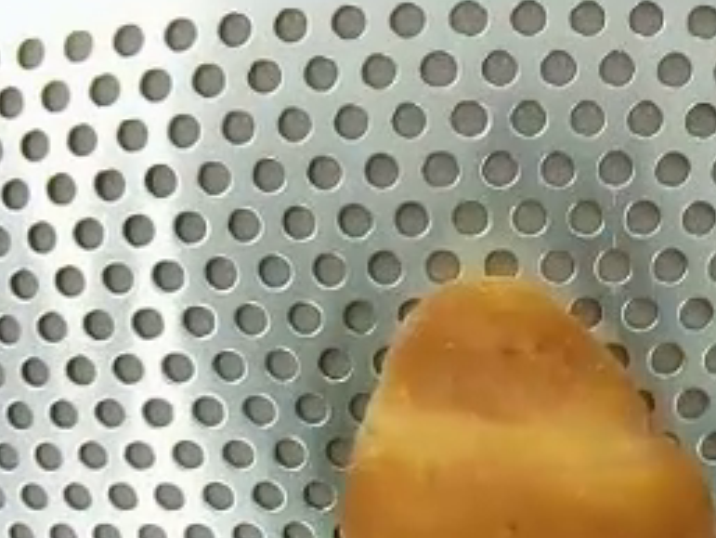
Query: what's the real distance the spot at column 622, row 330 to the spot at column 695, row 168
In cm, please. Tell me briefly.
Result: It's about 2.6 centimetres.
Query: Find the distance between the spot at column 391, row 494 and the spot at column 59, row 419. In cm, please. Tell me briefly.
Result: About 6.9 centimetres.
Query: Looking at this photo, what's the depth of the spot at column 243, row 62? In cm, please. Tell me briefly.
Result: 14.3 centimetres, roughly.
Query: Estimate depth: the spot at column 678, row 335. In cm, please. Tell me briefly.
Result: Depth: 14.0 centimetres.
